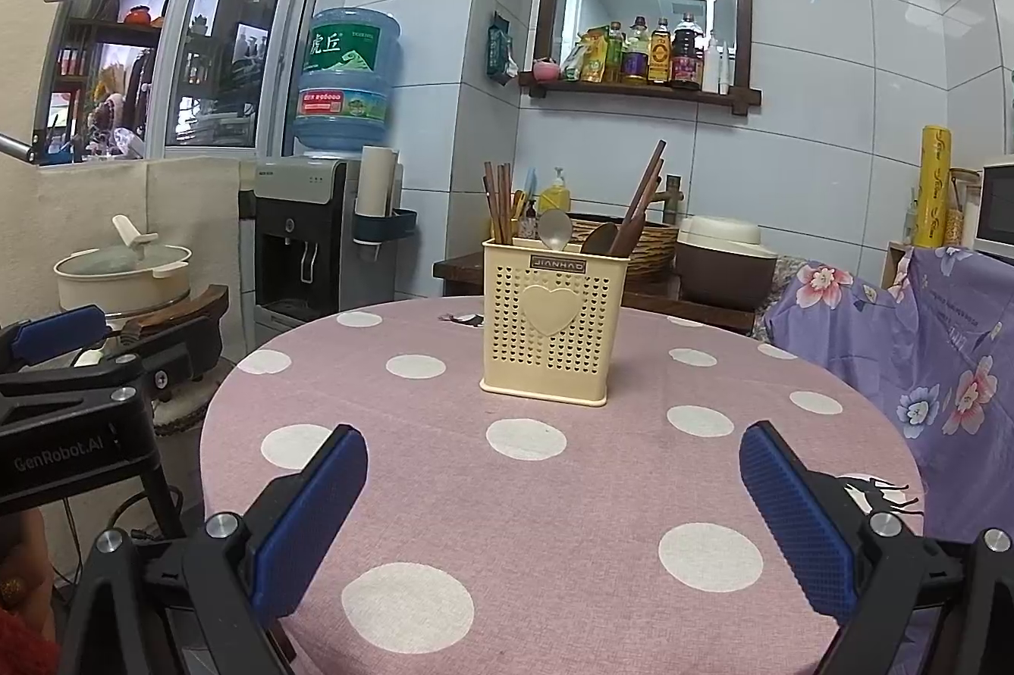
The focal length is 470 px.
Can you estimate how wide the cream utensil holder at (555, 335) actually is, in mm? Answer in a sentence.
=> The width of the cream utensil holder at (555, 335) is 134 millimetres.
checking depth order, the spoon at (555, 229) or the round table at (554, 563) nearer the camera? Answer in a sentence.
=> In the depth comparison of the spoon at (555, 229) and the round table at (554, 563), the closer one is the round table.
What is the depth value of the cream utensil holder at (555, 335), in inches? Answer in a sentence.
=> The cream utensil holder at (555, 335) has a depth from the camera of 18.2 inches.
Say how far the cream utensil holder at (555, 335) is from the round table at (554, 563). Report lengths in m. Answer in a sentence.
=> The distance from the cream utensil holder at (555, 335) to the round table at (554, 563) is 0.246 metres.
